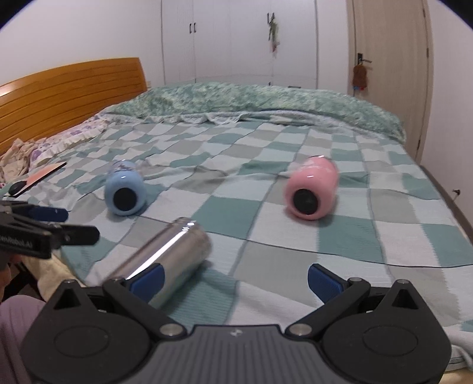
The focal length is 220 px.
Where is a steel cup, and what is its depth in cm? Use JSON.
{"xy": [168, 257], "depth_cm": 21.9}
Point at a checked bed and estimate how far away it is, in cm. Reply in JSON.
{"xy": [266, 219], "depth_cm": 34.9}
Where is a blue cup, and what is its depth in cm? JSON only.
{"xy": [126, 189], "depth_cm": 34.3}
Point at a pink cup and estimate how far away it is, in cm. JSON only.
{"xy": [312, 189], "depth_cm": 31.3}
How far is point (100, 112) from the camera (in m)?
1.17
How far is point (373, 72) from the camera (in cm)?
144.7
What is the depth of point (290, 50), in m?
1.63
